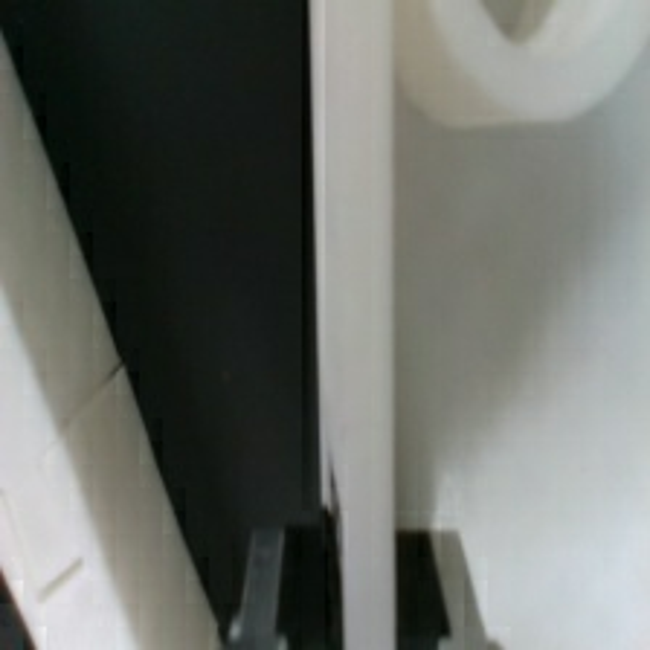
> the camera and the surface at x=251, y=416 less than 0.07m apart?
no
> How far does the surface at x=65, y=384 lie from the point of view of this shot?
0.102m
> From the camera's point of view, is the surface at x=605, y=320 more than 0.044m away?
yes
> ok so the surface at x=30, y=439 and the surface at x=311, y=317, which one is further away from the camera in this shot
the surface at x=311, y=317
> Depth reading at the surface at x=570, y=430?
0.088m
